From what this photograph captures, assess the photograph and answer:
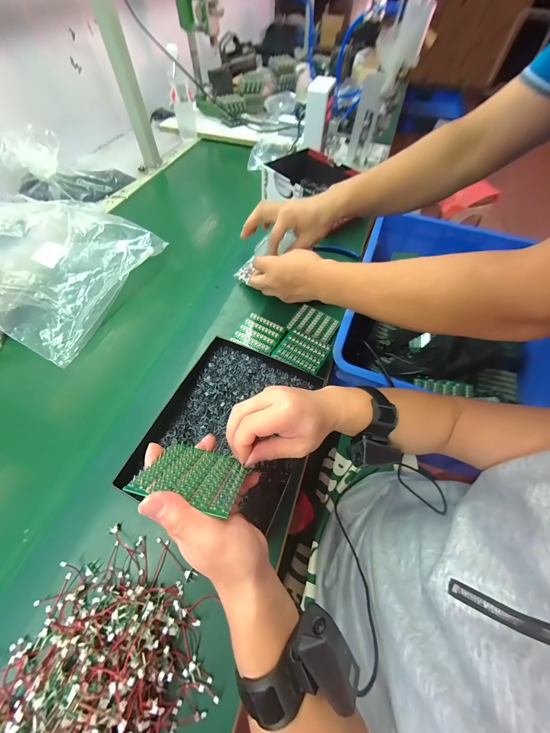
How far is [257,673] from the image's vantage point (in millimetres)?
192

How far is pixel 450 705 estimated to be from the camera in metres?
0.172

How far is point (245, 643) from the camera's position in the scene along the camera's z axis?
0.198m

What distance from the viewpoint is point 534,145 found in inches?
15.74

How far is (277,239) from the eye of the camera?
18.50 inches

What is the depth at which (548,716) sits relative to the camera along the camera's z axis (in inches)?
5.69

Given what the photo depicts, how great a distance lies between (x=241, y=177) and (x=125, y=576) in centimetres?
133.5

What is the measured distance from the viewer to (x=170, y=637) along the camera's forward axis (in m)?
0.281

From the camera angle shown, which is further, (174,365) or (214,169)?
(214,169)

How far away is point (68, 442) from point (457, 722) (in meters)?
0.531

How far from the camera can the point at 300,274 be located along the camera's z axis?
379 mm

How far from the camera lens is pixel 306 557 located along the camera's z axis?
0.450 metres

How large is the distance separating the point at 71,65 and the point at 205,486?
52.43 inches

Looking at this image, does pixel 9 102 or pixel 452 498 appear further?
pixel 9 102

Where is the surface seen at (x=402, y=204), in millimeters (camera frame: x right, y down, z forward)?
(228, -291, 457)

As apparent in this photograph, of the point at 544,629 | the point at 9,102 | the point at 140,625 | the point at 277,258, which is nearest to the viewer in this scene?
the point at 544,629

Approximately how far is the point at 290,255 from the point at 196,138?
987 mm

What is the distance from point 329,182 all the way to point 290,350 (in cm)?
67.7

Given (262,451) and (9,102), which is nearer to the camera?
(262,451)

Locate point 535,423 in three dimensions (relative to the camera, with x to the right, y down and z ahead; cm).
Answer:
(28.2, 6.1, 27.6)

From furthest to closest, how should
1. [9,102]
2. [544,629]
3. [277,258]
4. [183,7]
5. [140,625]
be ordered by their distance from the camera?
1. [183,7]
2. [9,102]
3. [277,258]
4. [140,625]
5. [544,629]

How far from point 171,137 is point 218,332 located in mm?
1046

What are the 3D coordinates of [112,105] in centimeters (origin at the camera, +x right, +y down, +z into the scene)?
(-58.4, -94.1, 92.0)
